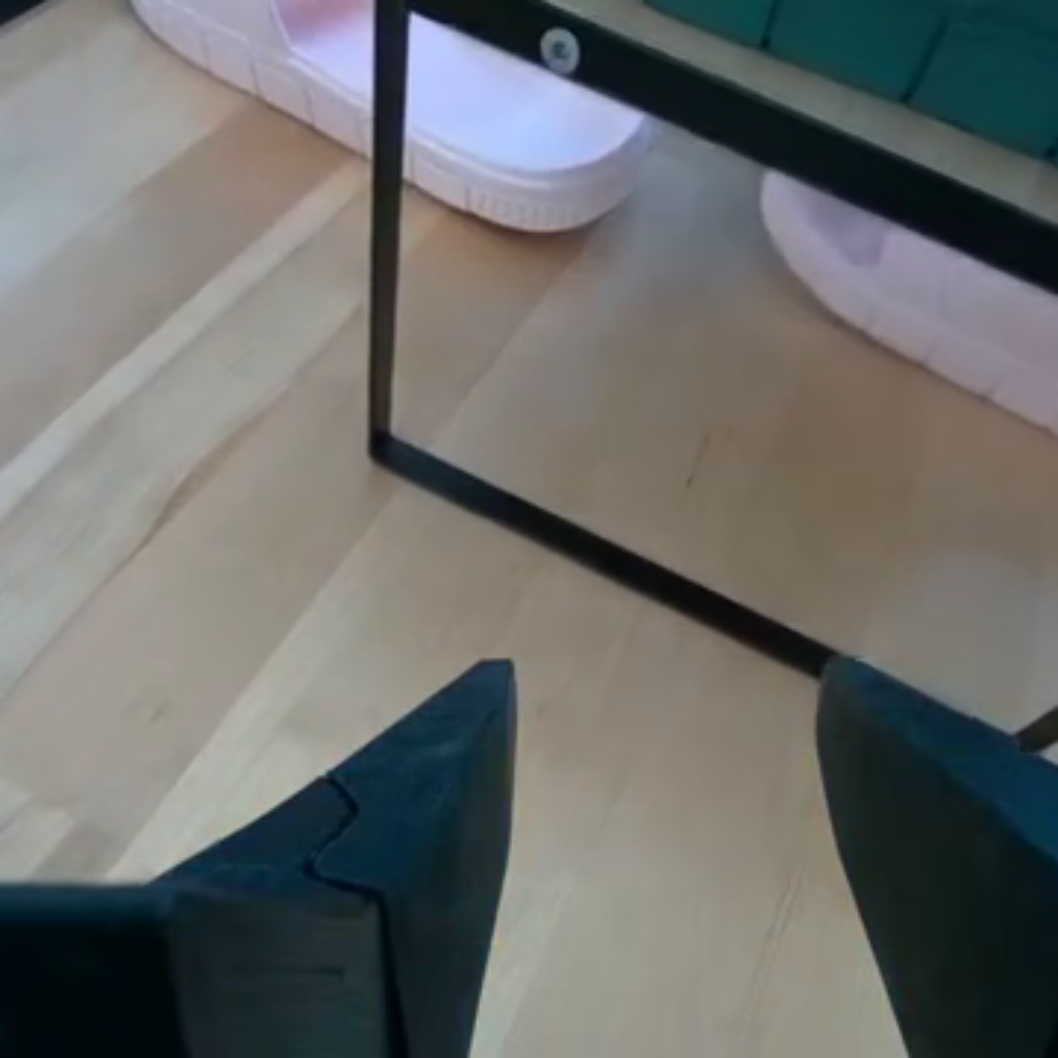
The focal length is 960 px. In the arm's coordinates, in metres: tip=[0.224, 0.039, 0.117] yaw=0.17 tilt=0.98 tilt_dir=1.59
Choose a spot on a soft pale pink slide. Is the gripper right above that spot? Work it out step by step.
Soft pale pink slide: at (527, 151)
Going straight down, the gripper lands at: (482, 958)
Error right in the picture ≈ -0.001 m
Error up in the picture ≈ 0.261 m
Picture right, in the arm's axes = (cos(yaw), sin(yaw)) = (cos(0.17), sin(0.17)) = (0.986, 0.169)
Picture up, in the arm's axes = (-sin(yaw), cos(yaw)) = (-0.169, 0.986)
Move = error right × picture right + error up × picture up = -0.001 × (0.986, 0.169) + 0.261 × (-0.169, 0.986) = (-0.045, 0.257) m
Goal = tip + move = (0.224, 0.039) + (-0.045, 0.257) = (0.179, 0.296) m
Length of the move = √((-0.045)² + 0.257²) = 0.261 m
Lined up (within 0.02 m)? 0.261 ≥ 0.02, so no
